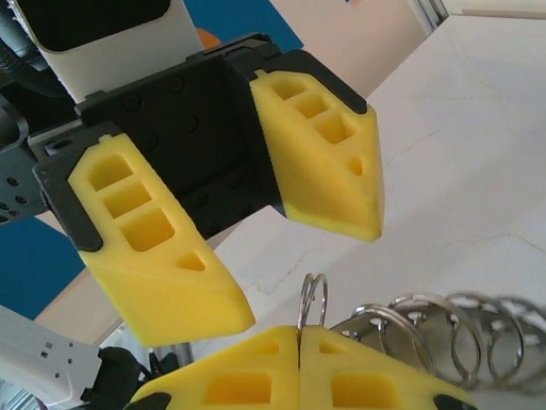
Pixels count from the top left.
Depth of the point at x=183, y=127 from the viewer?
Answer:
151mm.
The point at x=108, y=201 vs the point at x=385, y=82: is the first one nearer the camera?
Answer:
Yes.
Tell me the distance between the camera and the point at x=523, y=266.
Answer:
384mm.
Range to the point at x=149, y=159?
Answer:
150mm.
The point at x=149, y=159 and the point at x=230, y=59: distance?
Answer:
45mm.
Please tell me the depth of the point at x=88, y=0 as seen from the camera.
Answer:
124mm.
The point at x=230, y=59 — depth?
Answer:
146mm.
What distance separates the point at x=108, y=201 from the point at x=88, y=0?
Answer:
63mm.
